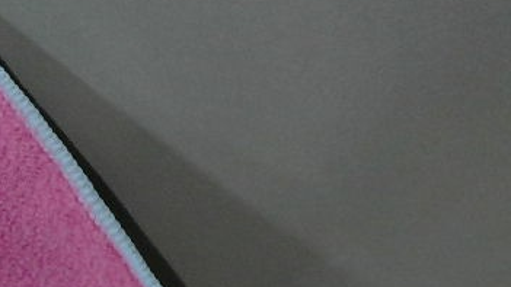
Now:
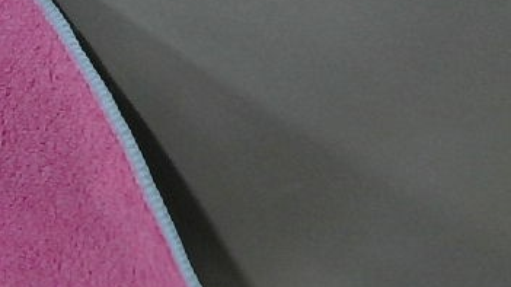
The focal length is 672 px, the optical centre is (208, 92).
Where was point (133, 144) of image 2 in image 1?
moved
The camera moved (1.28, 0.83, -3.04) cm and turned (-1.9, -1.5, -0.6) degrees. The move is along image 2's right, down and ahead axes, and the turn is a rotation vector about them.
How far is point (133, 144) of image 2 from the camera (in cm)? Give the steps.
Match in image 1: it moved, so can't triangulate
Estimated depth ≈ 23.2 cm
